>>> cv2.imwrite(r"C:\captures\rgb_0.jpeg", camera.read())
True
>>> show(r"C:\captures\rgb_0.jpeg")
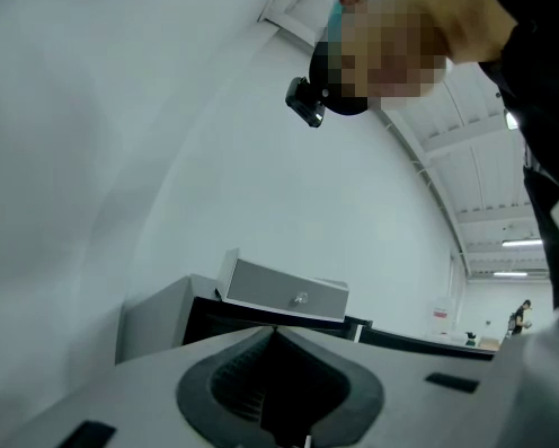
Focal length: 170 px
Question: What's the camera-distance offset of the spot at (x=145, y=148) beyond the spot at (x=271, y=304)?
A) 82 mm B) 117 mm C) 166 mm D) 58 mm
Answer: C

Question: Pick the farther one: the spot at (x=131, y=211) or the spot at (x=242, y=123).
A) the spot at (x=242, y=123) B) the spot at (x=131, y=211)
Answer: A

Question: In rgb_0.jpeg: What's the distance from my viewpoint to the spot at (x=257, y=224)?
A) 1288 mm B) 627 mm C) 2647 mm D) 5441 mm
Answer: B

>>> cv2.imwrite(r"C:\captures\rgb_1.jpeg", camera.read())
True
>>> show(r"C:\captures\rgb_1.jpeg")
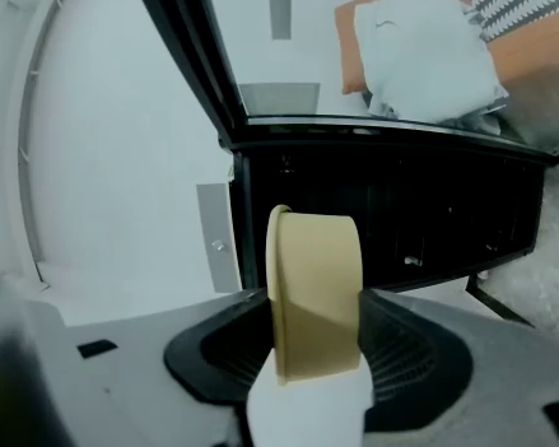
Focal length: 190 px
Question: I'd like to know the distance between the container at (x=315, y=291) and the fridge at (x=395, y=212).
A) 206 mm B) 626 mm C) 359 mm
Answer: B

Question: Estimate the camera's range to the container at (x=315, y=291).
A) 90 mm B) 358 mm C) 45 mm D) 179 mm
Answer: A

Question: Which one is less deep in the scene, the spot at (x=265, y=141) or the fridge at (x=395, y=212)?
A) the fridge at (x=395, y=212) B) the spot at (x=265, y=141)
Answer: B

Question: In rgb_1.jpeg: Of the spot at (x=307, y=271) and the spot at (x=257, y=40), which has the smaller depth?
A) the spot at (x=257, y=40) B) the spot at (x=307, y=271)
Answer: B

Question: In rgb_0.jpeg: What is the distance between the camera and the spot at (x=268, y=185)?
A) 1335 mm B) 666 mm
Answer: B

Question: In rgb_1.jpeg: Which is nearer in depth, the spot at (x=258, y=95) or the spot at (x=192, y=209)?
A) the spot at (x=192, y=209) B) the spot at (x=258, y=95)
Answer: B

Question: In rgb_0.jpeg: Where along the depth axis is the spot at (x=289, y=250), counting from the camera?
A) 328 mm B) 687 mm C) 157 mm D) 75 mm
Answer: B

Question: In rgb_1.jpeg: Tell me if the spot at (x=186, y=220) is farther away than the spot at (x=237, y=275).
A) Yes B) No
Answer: A

